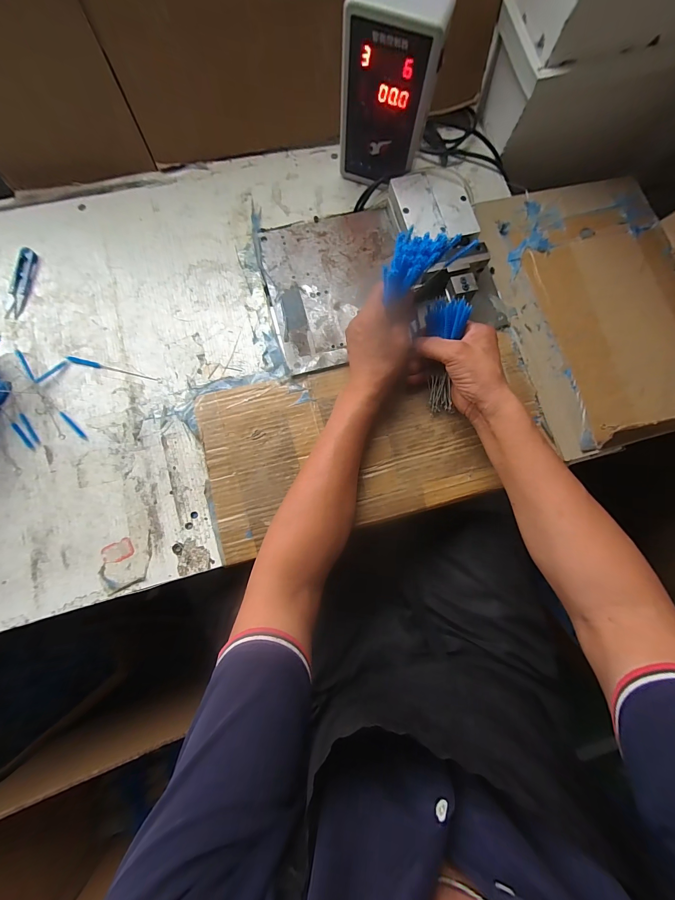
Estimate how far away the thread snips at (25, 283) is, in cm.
44.4
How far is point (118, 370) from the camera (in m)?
0.43
